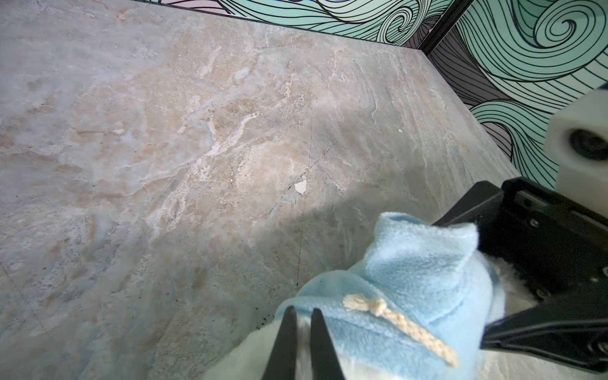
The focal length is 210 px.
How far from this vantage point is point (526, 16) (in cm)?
49.5

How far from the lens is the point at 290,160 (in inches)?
10.54

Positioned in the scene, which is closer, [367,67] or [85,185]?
[85,185]

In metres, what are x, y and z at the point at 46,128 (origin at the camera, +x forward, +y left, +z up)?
(0.186, 0.222, 0.055)

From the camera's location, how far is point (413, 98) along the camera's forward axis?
46.6cm

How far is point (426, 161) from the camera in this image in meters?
0.38

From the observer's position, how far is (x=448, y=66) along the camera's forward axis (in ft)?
2.09

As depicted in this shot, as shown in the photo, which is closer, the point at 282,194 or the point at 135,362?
the point at 135,362

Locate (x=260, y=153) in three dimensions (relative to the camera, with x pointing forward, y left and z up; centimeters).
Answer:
(25.6, 4.7, 4.7)

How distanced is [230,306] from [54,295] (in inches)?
4.56

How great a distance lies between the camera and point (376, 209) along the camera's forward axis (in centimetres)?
28.3

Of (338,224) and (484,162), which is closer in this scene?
(338,224)

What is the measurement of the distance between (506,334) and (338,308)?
0.10 metres

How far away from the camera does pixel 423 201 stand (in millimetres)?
325

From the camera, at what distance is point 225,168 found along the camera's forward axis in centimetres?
23.1

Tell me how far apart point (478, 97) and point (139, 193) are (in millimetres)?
797

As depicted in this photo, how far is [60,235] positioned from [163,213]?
0.218 feet

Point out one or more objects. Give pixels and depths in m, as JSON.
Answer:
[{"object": "cream drawstring", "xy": [400, 324], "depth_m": 0.094}]
